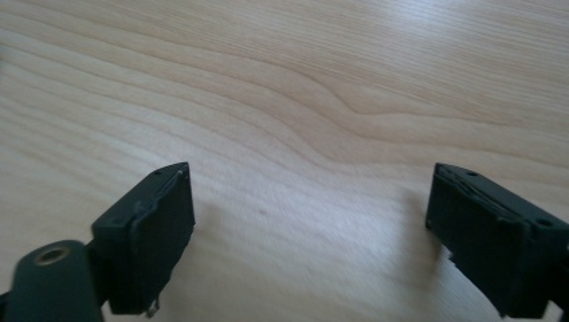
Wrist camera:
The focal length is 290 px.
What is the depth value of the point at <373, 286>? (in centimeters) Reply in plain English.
Along the camera's viewing axis, the point at <373, 286> is 9 centimeters out.
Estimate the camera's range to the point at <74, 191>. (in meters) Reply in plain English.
The depth of the point at <74, 191> is 0.11 meters.
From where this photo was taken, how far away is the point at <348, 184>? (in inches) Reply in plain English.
The z-distance from the camera to the point at <348, 184> is 4 inches.
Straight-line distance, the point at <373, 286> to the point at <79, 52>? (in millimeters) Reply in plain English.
The estimated distance from the point at <79, 52> to the point at <373, 286> is 171 millimeters.
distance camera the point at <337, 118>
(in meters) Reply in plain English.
The point at <337, 118> is at a depth of 0.12 meters.
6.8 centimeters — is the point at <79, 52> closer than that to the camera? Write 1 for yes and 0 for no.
0
